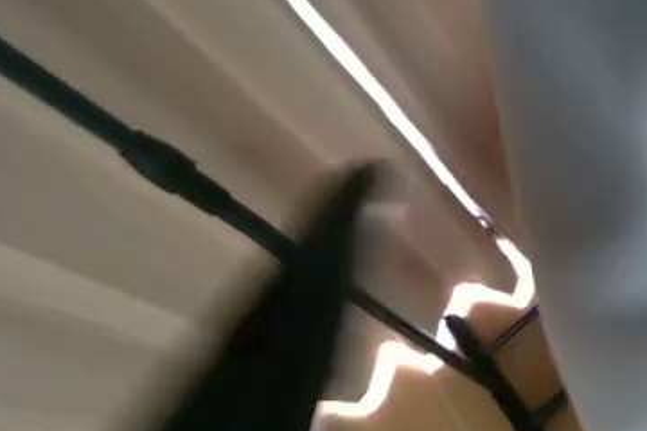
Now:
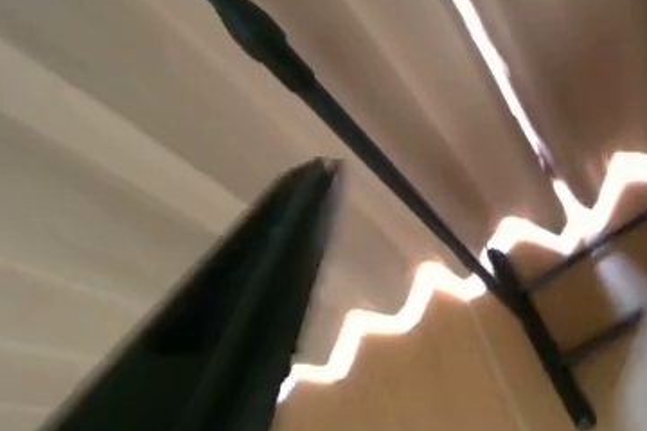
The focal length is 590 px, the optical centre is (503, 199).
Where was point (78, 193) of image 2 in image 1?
[1, 335]
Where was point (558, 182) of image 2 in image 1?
[501, 240]
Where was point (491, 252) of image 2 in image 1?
[449, 319]
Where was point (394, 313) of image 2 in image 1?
[358, 398]
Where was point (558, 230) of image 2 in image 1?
[509, 288]
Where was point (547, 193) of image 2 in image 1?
[492, 253]
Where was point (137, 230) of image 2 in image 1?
[71, 361]
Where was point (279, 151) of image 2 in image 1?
[213, 258]
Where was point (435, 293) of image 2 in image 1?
[399, 369]
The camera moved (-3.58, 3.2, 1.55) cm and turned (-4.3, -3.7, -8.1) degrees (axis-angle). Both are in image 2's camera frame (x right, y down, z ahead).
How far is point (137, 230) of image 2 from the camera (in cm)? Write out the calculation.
In image 1: (71, 361)
Lens distortion: small
Corrected for the turn = (71, 361) rotated by (4.3, 3.7, 8.1) degrees = (118, 253)
Parallax in y = 253 - 230 = 23 px
Pixels from centre = 253 - 199 = 54 px
Depth = (focal length * move down - pixels from centre * move ahead) / parallax = (590 * 3.2 - 54 * 1.55) / 23 = (1888 - 83.7) / 23 = 1804.3 / 23 = 78.4 cm
